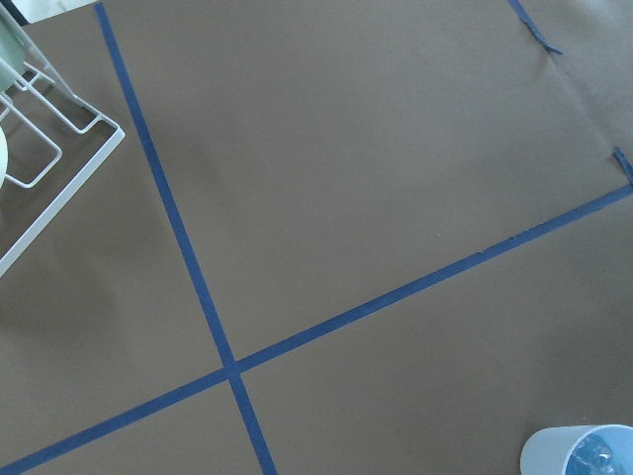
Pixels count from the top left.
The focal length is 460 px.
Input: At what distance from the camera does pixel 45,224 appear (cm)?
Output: 40.0 centimeters.
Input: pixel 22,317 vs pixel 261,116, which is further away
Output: Pixel 261,116.
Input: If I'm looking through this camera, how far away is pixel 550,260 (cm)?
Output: 40.1 centimeters.
